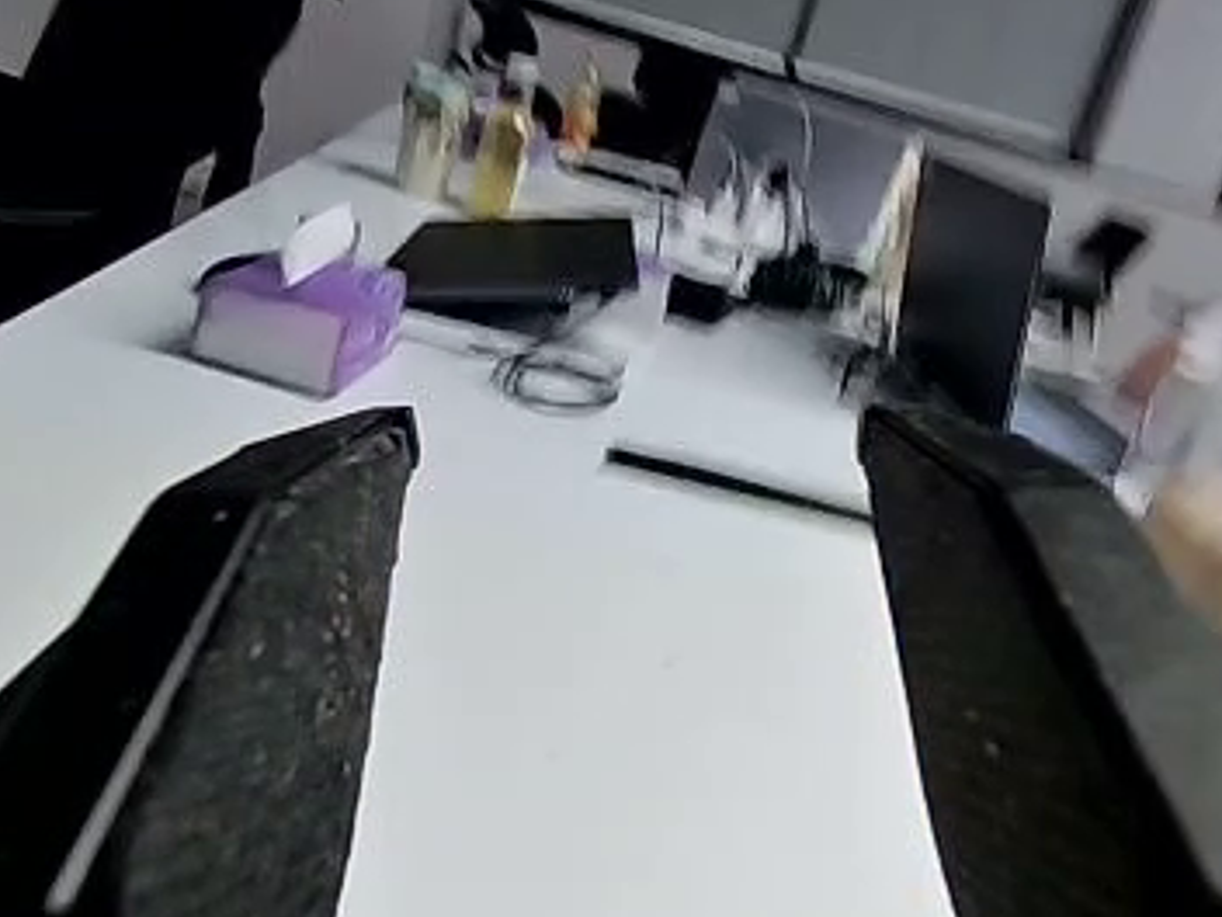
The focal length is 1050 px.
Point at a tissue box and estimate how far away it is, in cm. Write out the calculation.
Pixel: (307, 335)
Edges: (199, 310), (392, 336)
Size in the image = sqrt((392 - 199)^2 + (336 - 310)^2) = 195 px
Physical size: about 12.0 cm
Distance from the camera = focal length * physical size / size in the image = 1050 * 12.0 / 195 = 64.6 cm
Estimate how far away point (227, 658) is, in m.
0.06
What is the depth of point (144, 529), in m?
0.07
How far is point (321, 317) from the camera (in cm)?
62.4
